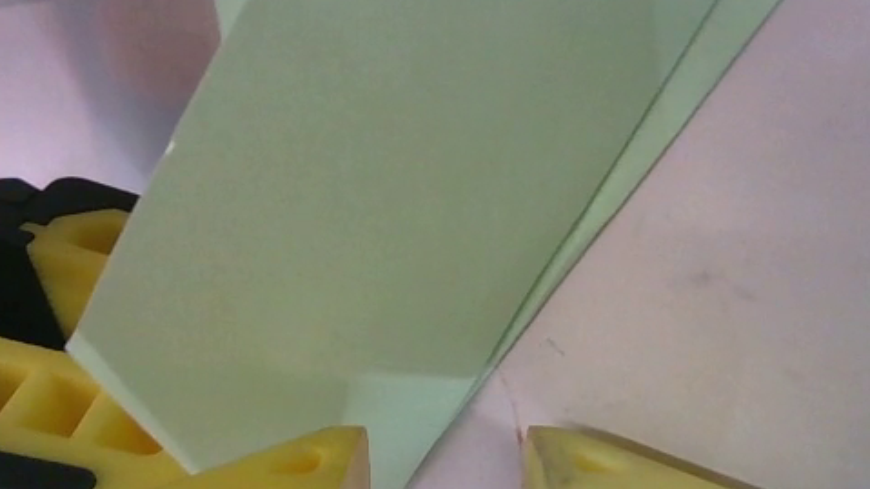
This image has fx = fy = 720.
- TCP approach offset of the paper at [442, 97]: 11 millimetres.
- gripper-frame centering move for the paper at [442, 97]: 1 millimetre to the left, 46 millimetres up.
